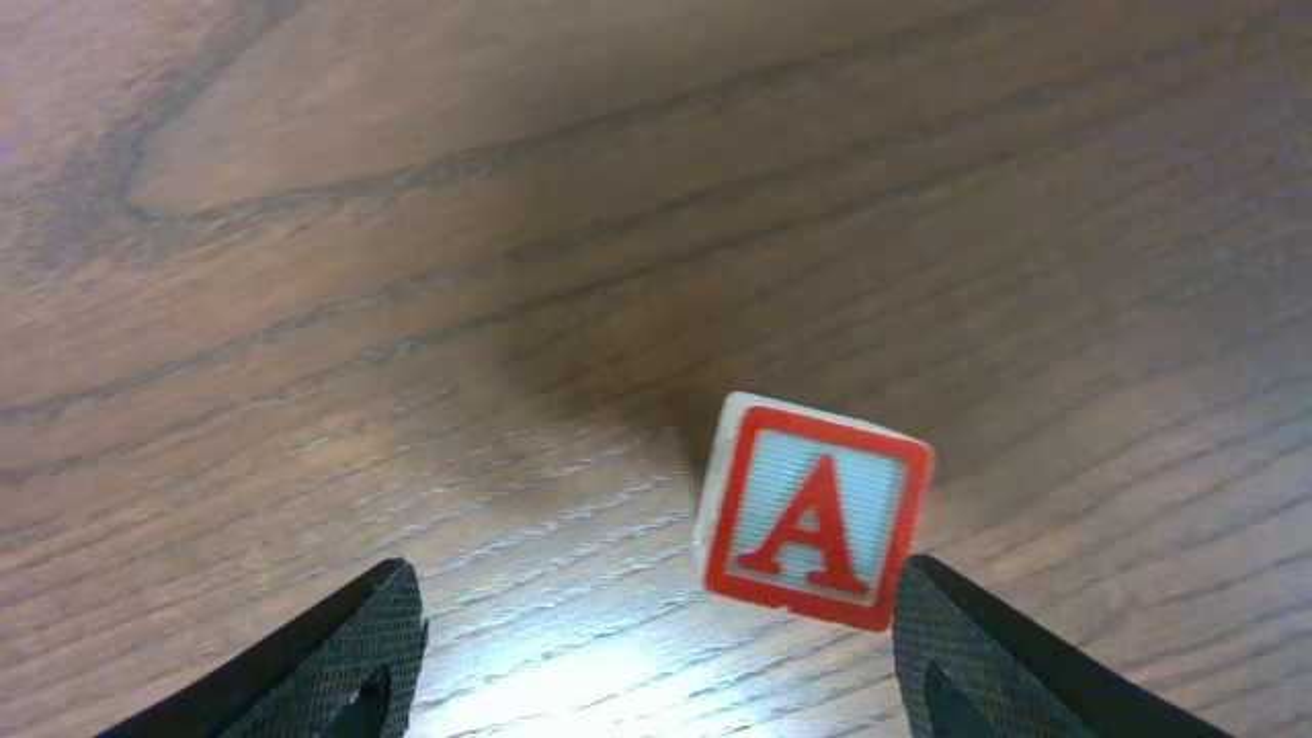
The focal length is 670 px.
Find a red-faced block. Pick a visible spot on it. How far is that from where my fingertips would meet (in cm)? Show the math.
Where the fingertips would meet: at (648, 610), depth ≈ 9.5 cm
Red-faced block: at (816, 478), depth ≈ 9.6 cm
Ahead = object depth - fingertip depth = 9.6 - 9.5 = 0.1 cm
Right of the fingertips ≈ 2.4 cm
Down from the fingertips ≈ -1.9 cm
Total distance = sqrt(ahead^2 + right^2 + down^2) = sqrt(0.1^2 + 2.4^2 + (-1.9)^2) = 3.1 cm
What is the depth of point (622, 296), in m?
0.129
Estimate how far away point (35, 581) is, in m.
0.135
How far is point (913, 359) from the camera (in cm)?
12.7
